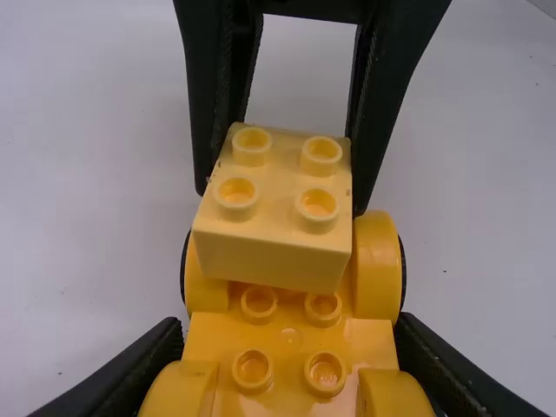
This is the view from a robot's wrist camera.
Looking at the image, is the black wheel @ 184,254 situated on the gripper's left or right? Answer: left
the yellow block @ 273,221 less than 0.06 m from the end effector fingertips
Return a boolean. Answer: true
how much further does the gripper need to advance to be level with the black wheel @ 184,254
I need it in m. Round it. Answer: 0.01
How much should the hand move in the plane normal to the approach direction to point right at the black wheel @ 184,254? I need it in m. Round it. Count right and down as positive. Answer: (-0.03, -0.02)
